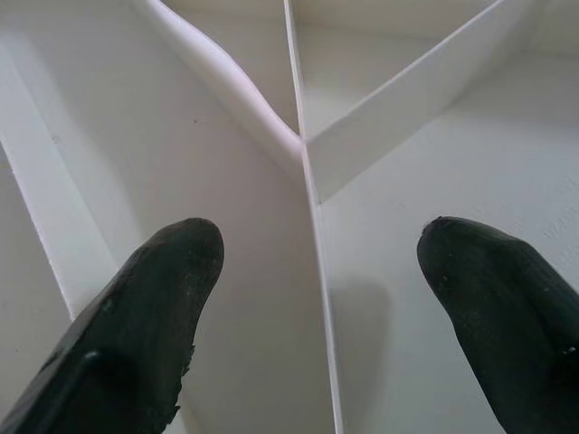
Compare the depth of the spot at pixel (x=194, y=326) and the white tabletop underside at (x=561, y=225); which is closer to the camera?
the spot at pixel (x=194, y=326)
How much more distant than the spot at pixel (x=462, y=336) is the spot at pixel (x=351, y=202)?
5.2 centimeters
How long would a straight line from the white tabletop underside at (x=561, y=225) to the spot at pixel (x=81, y=124) be?
20.4 centimeters
Which is closer to the camera if you compare the spot at pixel (x=81, y=124) and the spot at pixel (x=345, y=217)?
the spot at pixel (x=345, y=217)
What is the depth value of the spot at pixel (x=499, y=133)?
13.7 centimeters
How far from the camera would you say the spot at pixel (x=483, y=363) is?
7.5 centimeters
